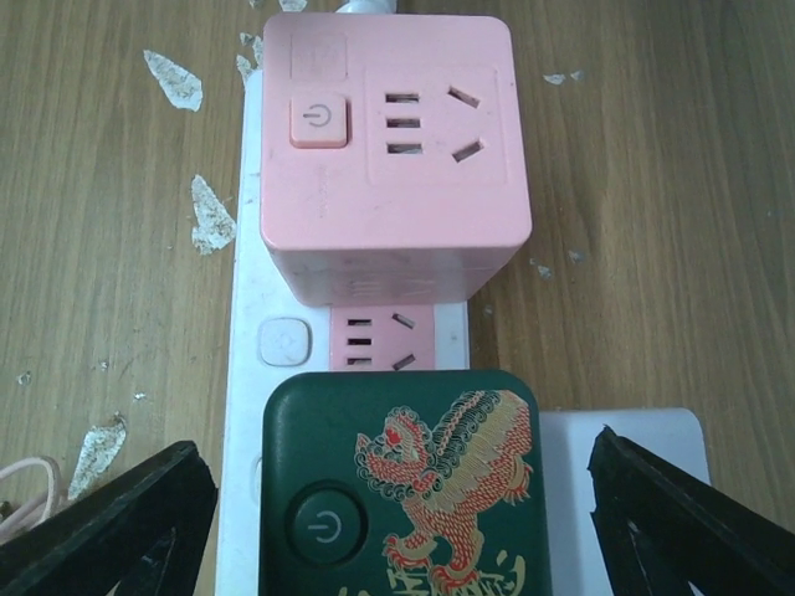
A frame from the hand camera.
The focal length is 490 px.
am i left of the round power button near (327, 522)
No.
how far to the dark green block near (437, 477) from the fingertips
7 mm.
